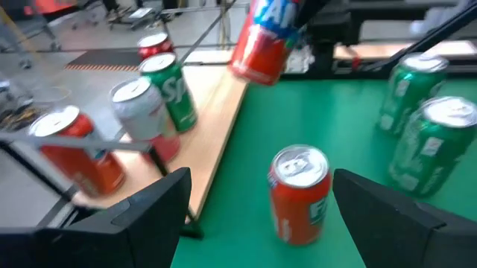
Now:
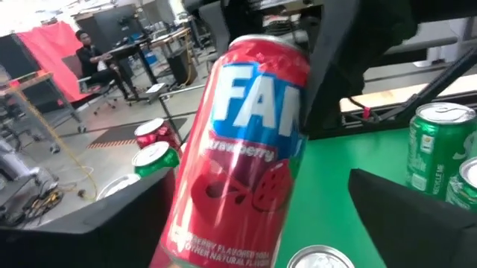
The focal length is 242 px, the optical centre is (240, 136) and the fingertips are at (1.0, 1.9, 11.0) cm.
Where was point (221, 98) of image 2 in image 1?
[259, 6]
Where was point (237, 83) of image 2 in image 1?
out of view
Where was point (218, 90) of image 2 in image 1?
[259, 1]
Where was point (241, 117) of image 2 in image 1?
[265, 16]
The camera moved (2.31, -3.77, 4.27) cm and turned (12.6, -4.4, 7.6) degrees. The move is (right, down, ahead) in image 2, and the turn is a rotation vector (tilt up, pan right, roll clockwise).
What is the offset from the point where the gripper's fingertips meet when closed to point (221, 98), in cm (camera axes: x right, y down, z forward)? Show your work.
Same point in image 1: (259, 6)
Lens distortion: small
Without the rotation = (259, 6) rotated by (-12.6, 4.4, -7.6) degrees = (263, 65)
Disparity in x = 263 - 221 = 42 px
Pixels from centre = 263 - 240 = 23 px
Depth = (focal length * move right - pixels from centre * move ahead) / disparity = (242 * 2.31 - 23 * 4.27) / 42 = (559.02 - 98.21) / 42 = 460.81 / 42 = 11.0 cm
Right of the camera = (x - centre x) * depth / focal length = (221 - 240) * 11.0 / 242 = -0.9 cm
Down from the camera = (y - centre y) * depth / focal length = (98 - 136) * 11.0 / 242 = -1.7 cm
Offset = (right, down, depth) - fingertips = (-0.9, -1.7, 11.0) - (1.0, 1.9, 11.0) = (-1.9, -3.6, 0.0) cm
Would closing now pinch that exact spot? no
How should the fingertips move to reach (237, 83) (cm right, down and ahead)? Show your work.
Same point in image 1: out of view, so can't triangulate
Depth ~ 11.6 cm
Right of the camera = (x - centre x) * depth / focal length = (237 - 240) * 11.6 / 242 = -0.1 cm
Down from the camera = (y - centre y) * depth / focal length = (83 - 136) * 11.6 / 242 = -2.5 cm
Offset = (right, down, depth) - fingertips = (-0.1, -2.5, 11.6) - (1.0, 1.9, 11.0) = (-1.1, -4.4, 0.6) cm
Would closing now pinch that exact spot? no
